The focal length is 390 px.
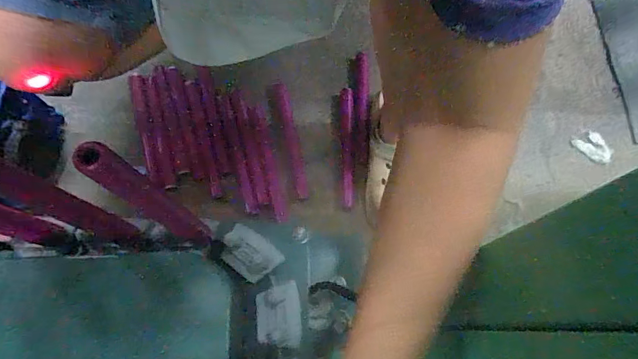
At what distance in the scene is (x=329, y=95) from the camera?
2.171 ft

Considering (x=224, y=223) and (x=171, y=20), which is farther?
(x=224, y=223)

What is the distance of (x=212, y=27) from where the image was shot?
479mm

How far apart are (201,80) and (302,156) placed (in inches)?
8.18

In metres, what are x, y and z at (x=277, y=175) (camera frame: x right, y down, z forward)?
(-0.065, -0.007, 0.617)

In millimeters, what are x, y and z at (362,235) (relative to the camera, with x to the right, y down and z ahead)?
(64, 83, 573)

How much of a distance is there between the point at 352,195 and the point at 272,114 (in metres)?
0.189

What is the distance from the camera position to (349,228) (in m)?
0.582

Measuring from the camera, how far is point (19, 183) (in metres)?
0.525

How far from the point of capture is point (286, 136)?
0.643 m

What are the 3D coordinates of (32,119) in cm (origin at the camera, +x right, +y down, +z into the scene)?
(-38.6, -8.1, 55.1)

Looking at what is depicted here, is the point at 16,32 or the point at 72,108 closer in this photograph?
the point at 16,32

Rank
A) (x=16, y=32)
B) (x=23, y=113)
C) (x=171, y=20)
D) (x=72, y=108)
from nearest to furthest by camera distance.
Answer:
(x=16, y=32) < (x=171, y=20) < (x=23, y=113) < (x=72, y=108)

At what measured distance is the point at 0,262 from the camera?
404 millimetres

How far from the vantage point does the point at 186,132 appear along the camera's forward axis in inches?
24.91

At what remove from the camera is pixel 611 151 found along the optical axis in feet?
2.063

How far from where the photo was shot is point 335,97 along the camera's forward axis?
2.165 feet

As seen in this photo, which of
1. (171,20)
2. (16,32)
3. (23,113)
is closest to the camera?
(16,32)

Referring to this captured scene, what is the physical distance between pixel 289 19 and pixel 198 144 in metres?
0.255

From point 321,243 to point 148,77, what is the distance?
38.6cm

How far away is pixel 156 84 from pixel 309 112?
24.9 cm

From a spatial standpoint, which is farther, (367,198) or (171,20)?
(367,198)

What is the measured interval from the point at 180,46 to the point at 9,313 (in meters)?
0.329
